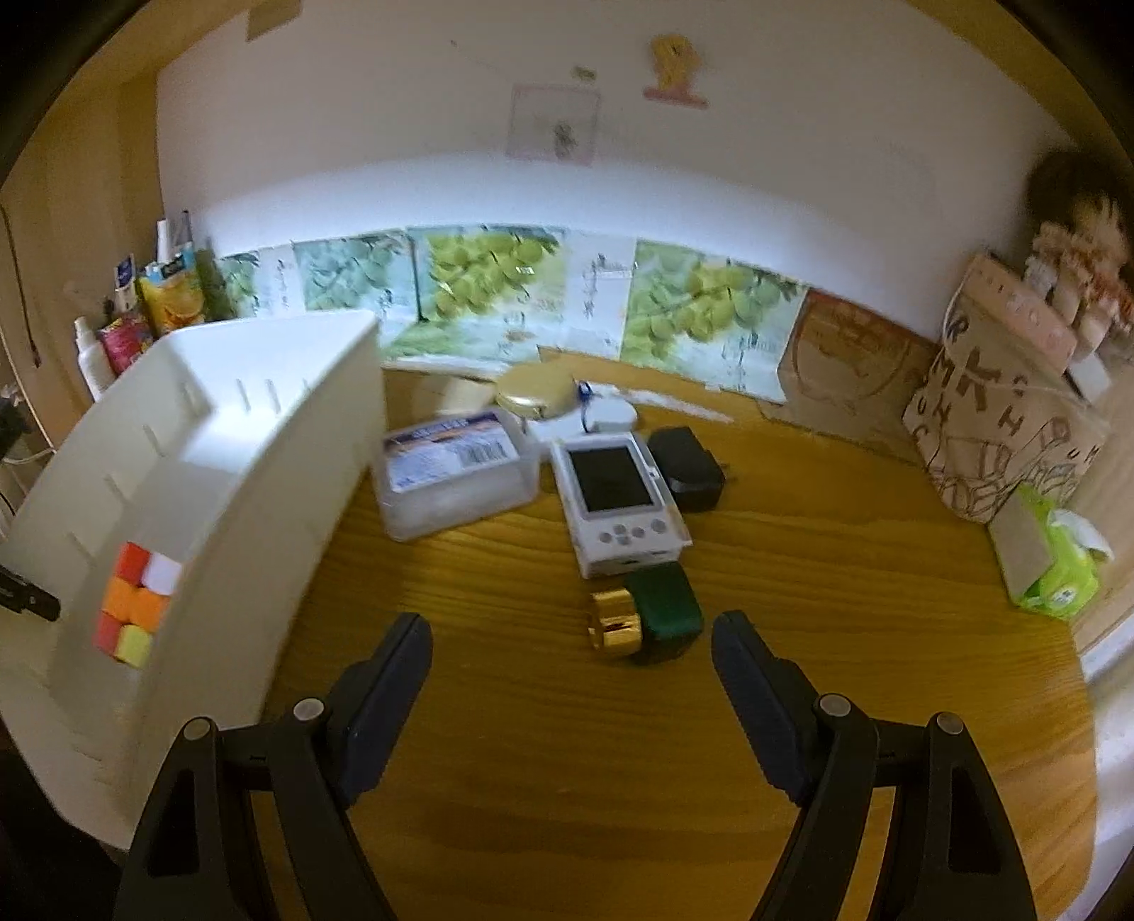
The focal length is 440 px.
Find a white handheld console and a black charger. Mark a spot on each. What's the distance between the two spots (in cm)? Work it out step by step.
White handheld console: at (616, 496), depth ~ 23.0 cm
Black charger: at (687, 467), depth ~ 25.3 cm
Difference across the image ~ 4.8 cm
Depth difference = 25.3 - 23.0 = 2.3 cm
Straight-line distance = sqrt(difference across the image**2 + depth difference**2) = sqrt(4.8**2 + 2.3**2) = 5.3 cm
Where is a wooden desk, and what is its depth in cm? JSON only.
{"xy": [567, 743], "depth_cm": 16.6}
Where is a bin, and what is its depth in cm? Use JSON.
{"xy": [234, 453], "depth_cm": 26.2}
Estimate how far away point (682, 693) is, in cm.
18.5
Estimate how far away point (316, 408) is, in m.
0.183
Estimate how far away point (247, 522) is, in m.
0.144
